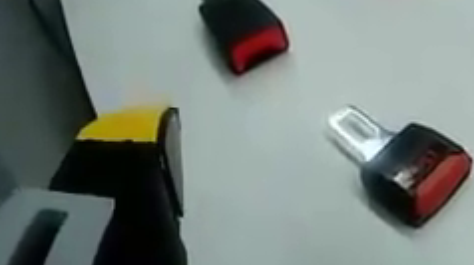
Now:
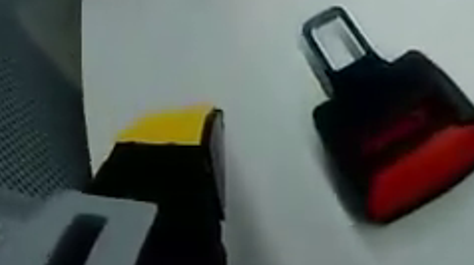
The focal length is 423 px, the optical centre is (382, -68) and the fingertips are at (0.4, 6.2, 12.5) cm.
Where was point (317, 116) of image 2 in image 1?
[362, 175]
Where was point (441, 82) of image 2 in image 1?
[434, 136]
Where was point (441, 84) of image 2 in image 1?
[434, 137]
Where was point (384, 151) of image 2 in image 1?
[413, 179]
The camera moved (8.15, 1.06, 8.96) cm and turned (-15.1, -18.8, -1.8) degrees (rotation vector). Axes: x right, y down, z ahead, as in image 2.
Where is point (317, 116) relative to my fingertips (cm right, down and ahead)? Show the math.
Match in image 1: (362, 175)
Lens distortion: large, but it has little effect on this depth
With the camera's turn undone = (362, 175) rotated by (15.1, 18.8, 1.8) degrees = (494, 50)
Disparity in x = 494 − 317 = 177 px
Pixels from centre = 494 − 382 = 112 px
Depth = (focal length × move right − pixels from centre × move ahead) / disparity = (423 × 8.15 − 112 × 8.96) / 177 = (3447.45 − 1003.52) / 177 = 2443.93 / 177 = 13.8 cm
Right of the camera ≈ -2.3 cm
Down from the camera ≈ 6.5 cm
Offset = (right, down, depth) − fingertips = (-2.3, 6.5, 13.8) − (0.4, 6.2, 12.5) = (-2.7, 0.3, 1.3) cm
Between the fingers? maybe
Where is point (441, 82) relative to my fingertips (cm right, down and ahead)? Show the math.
Match in image 1: (434, 136)
Lens distortion: large, but it has little effect on this depth
With the camera's turn undone = (434, 136) rotated by (15.1, 18.8, 1.8) degrees = (570, 27)
Disparity in x = 570 − 441 = 129 px
Pixels from centre = 570 − 382 = 188 px
Depth = (focal length × move right − pixels from centre × move ahead) / disparity = (423 × 8.15 − 188 × 8.96) / 129 = (3447.45 − 1684.48) / 129 = 1762.97 / 129 = 13.7 cm
Right of the camera ≈ 2.0 cm
Down from the camera ≈ 5.1 cm
Offset = (right, down, depth) − fingertips = (2.0, 5.1, 13.7) − (0.4, 6.2, 12.5) = (1.6, -1.1, 1.2) cm
Between the fingers? maybe
